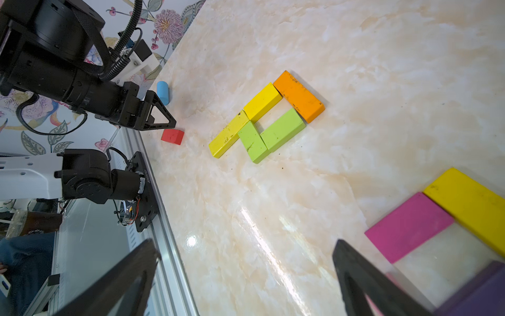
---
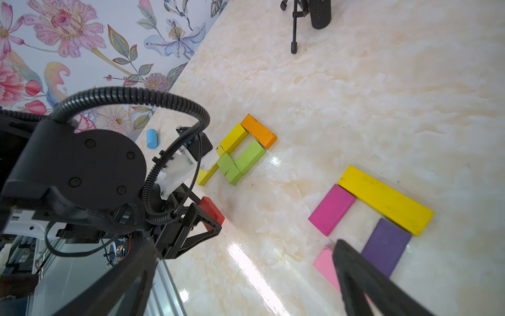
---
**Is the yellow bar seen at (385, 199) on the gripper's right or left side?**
right

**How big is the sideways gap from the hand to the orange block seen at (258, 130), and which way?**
right by 20 mm

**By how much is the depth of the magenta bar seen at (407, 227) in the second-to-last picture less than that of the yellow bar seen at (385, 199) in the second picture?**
52 mm

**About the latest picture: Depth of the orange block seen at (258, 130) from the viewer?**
approx. 350 mm

